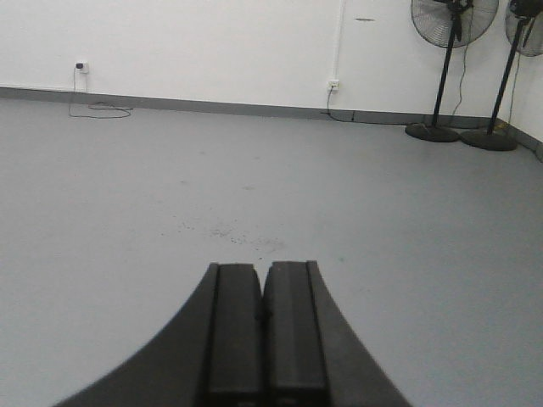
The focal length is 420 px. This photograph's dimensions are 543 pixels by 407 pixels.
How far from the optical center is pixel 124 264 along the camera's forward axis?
5.270 ft

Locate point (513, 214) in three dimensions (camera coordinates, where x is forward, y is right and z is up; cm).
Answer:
(215.1, 127.8, -14.0)

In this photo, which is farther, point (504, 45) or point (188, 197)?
point (504, 45)

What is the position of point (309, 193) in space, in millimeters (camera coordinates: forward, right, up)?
(2254, 254, -36)

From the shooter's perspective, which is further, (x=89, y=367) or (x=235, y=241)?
(x=235, y=241)

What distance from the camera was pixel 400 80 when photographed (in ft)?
11.308

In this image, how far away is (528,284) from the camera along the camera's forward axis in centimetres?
163.0

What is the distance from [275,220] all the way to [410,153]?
1418 millimetres

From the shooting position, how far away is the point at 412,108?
3.543 metres

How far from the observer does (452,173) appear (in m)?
2.614

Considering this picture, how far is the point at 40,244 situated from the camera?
1.697 m

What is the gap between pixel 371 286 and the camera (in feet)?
5.152

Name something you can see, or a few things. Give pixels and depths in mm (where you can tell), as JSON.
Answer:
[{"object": "cable", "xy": [100, 108]}, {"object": "white wall", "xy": [213, 42], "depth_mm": 3368}, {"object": "grey floor", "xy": [127, 186], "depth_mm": 2226}]

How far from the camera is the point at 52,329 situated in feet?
4.254

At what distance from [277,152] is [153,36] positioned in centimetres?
148.0

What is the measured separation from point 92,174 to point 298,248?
127.8cm

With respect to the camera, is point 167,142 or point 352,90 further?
point 352,90

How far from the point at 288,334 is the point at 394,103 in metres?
3.672
